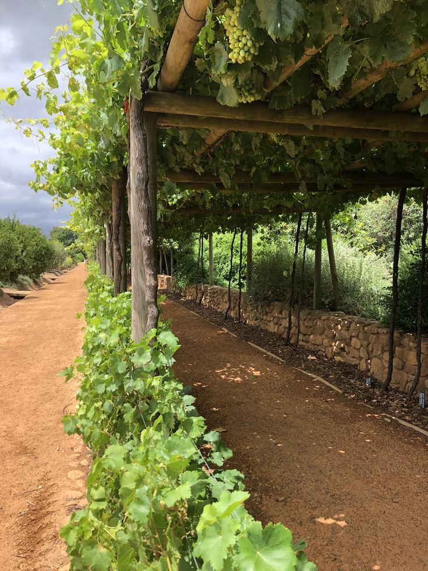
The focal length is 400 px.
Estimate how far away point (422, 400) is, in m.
4.617
